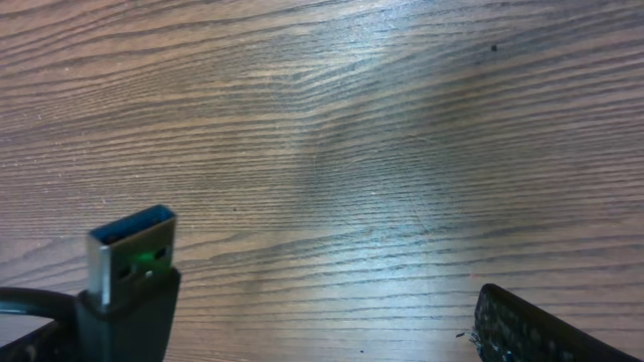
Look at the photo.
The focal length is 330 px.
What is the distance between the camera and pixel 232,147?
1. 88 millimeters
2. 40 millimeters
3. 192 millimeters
3

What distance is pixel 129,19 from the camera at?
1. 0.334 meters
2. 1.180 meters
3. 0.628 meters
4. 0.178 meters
4

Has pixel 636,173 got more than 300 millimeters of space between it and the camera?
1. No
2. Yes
1

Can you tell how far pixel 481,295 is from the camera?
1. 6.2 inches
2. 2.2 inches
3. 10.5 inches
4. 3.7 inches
4

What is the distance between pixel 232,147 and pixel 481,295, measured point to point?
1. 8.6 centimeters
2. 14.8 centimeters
2

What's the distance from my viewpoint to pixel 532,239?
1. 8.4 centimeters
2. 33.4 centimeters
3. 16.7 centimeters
3

